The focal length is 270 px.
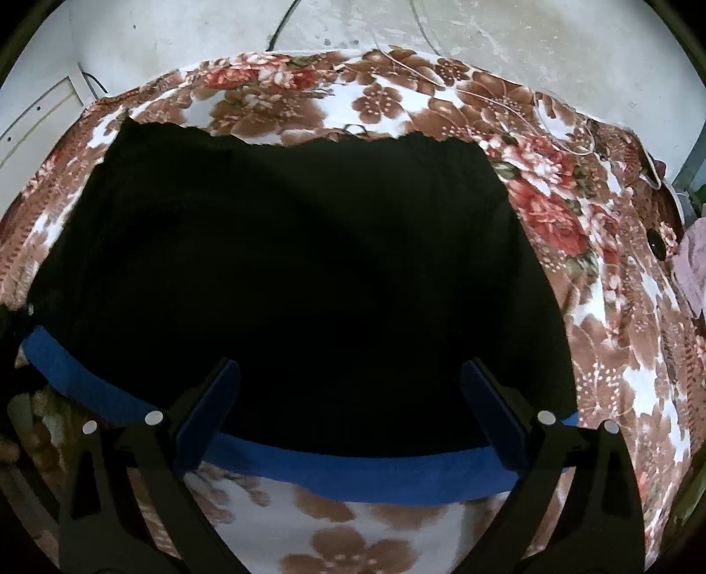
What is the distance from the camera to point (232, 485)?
13.4 cm

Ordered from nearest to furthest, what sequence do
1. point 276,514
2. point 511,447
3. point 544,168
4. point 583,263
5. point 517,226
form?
point 511,447
point 276,514
point 517,226
point 583,263
point 544,168

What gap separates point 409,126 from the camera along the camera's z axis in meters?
0.360

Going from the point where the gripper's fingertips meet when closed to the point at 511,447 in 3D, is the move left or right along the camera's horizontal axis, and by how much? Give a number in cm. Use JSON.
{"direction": "right", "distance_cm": 4.9}

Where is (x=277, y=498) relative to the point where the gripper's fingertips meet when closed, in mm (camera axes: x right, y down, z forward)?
(-51, 102, 5)

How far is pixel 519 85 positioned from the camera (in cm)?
37.1

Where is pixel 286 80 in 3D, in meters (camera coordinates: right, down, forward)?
(-0.129, -0.401, 0.406)

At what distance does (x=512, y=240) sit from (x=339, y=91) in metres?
0.391

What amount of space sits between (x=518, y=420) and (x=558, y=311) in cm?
14.0

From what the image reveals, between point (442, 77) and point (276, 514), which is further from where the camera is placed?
point (442, 77)

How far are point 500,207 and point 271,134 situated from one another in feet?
1.046

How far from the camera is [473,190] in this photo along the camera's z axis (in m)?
0.213

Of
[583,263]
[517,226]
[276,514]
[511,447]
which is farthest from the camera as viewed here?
[583,263]

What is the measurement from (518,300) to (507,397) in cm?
11.0

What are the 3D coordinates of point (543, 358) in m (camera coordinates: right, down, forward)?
(0.126, 0.047, 0.143)

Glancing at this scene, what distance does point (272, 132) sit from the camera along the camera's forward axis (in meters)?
0.342

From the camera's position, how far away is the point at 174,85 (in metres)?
0.411

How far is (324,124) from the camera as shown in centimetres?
36.6

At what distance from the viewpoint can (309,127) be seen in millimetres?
358

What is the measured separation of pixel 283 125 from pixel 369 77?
18.8cm

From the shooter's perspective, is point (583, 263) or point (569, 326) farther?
point (583, 263)

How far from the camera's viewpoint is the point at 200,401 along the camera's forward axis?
0.245 ft

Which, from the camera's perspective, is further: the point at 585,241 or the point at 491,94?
the point at 491,94

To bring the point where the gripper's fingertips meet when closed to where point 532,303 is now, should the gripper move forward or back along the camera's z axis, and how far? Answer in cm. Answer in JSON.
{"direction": "forward", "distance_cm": 3.5}

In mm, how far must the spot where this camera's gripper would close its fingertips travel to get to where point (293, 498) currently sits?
108

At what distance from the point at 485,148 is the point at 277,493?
484 mm

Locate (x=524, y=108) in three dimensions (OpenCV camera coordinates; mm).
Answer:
(362, -376, 395)
